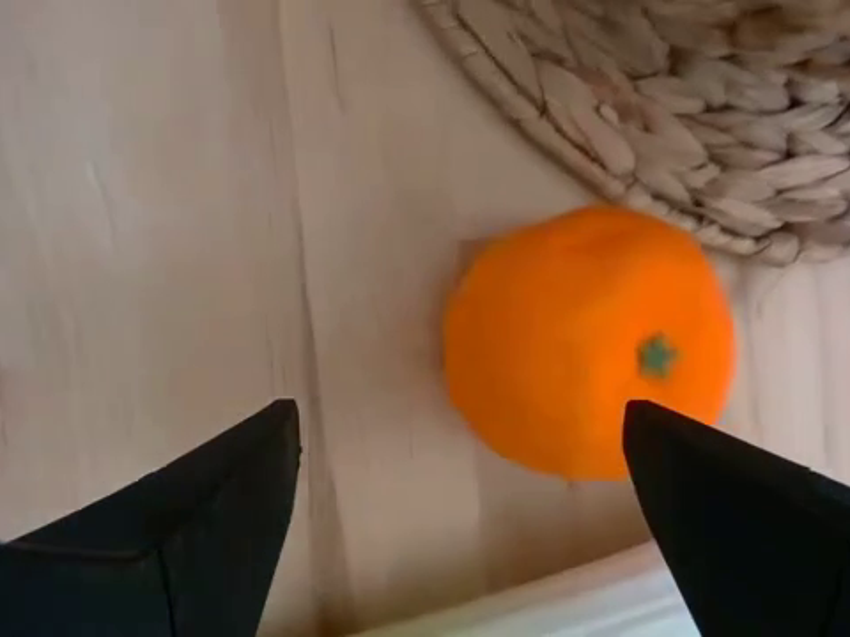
Query: To reach the basket at (769, 121) from the image centre, should the gripper move away from or towards the image's left edge?
Result: away from
Query: Could the gripper sweep through the whole right half of the photo and hit the part of the basket at (769, 121)?
Result: yes
